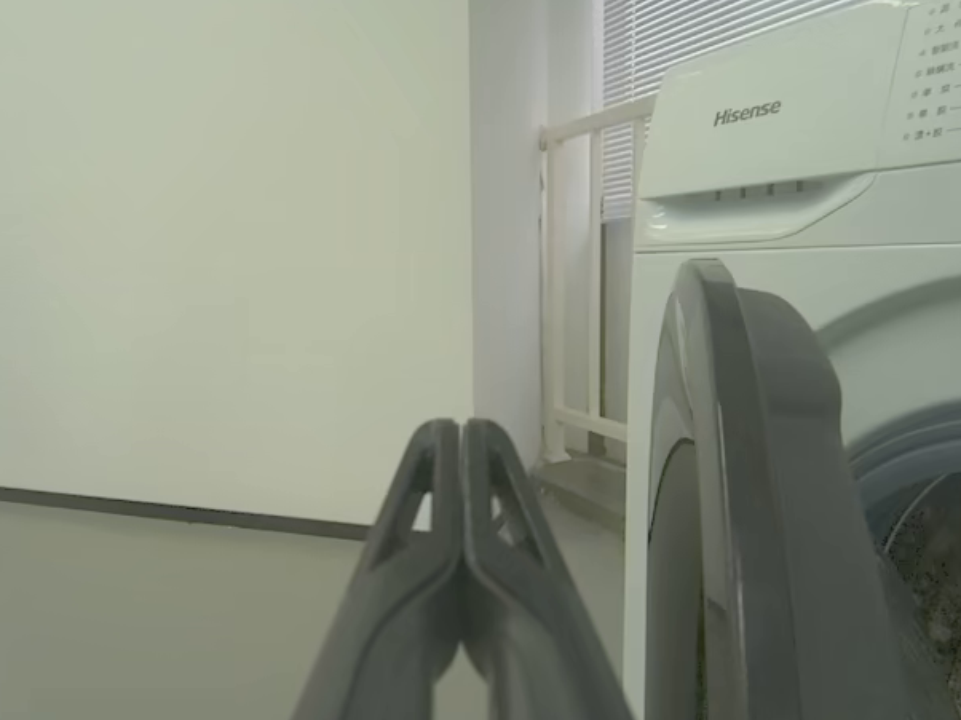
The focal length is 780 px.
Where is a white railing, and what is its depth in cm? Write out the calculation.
Location: (570, 230)
Endpoints: (572, 429), (597, 112)
Apparent size = √((597 − 572)² + (429 − 112)²) = 318 px
True size ≈ 77.4 cm
Distance = focal length × true size / apparent size = 780 × 77.4 / 318 = 189.8 cm
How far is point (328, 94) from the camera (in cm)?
169.0
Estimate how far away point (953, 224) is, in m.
0.371
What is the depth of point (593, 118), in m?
1.840
